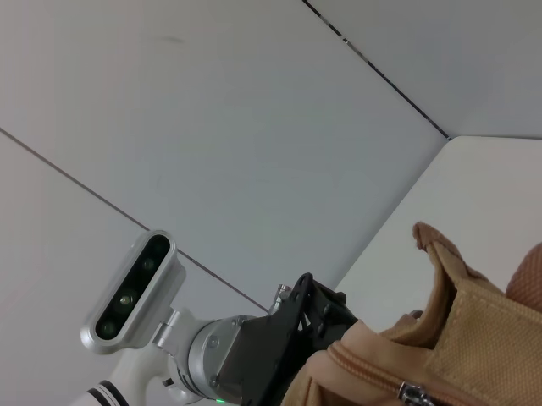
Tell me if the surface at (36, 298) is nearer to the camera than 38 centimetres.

Nope.

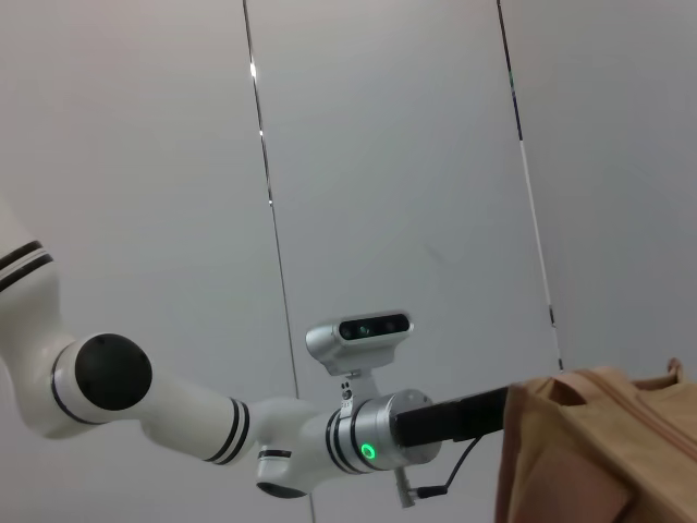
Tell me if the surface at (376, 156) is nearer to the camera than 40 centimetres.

Nope.

